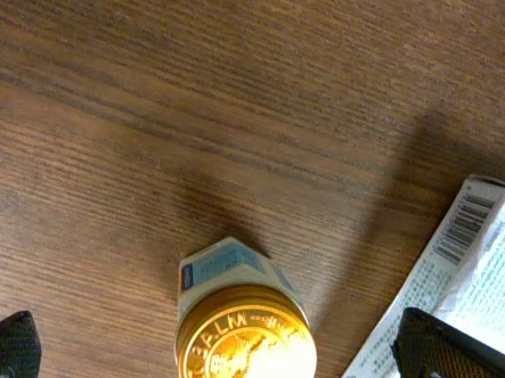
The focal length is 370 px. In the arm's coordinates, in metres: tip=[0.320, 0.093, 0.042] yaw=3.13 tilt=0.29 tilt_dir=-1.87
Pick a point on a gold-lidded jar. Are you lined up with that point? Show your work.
Gold-lidded jar: pixel (246, 346)
Spot straight below the gripper: (217, 325)
Error right in the picture ≈ 0.008 m
Error up in the picture ≈ -0.006 m
Picture right, in the arm's axes = (cos(yaw), sin(yaw)) = (cos(3.13), sin(3.13)) = (-1.000, 0.012)
Picture up, in the arm's axes = (-sin(yaw), cos(yaw)) = (-0.012, -1.000)
Move = error right × picture right + error up × picture up = 0.008 × (-1.000, 0.012) + (-0.006) × (-0.012, -1.000) = (-0.008, 0.006) m
New position = tip + move = (0.320, 0.093) + (-0.008, 0.006) = (0.312, 0.099) m
Length of the move = √((-0.008)² + 0.006²) = 0.010 m
Lined up (within 0.02 m)? 0.010 < 0.02, so yes
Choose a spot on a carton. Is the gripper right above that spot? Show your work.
Carton: pixel (477, 301)
Spot straight below the gripper: (217, 325)
Error right in the picture ≈ 0.092 m
Error up in the picture ≈ -0.007 m, ignoring height (the point only appears above the landing spot because of the viewpoint)
Picture right, in the arm's axes = (cos(yaw), sin(yaw)) = (cos(3.13), sin(3.13)) = (-1.000, 0.012)
Picture up, in the arm's axes = (-sin(yaw), cos(yaw)) = (-0.012, -1.000)
Move = error right × picture right + error up × picture up = 0.092 × (-1.000, 0.012) + (-0.007) × (-0.012, -1.000) = (-0.092, 0.008) m
New position = tip + move = (0.320, 0.093) + (-0.092, 0.008) = (0.228, 0.101) m
Length of the move = √((-0.092)² + 0.008²) = 0.092 m
Lined up (within 0.02 m)? 0.092 ≥ 0.02, so no
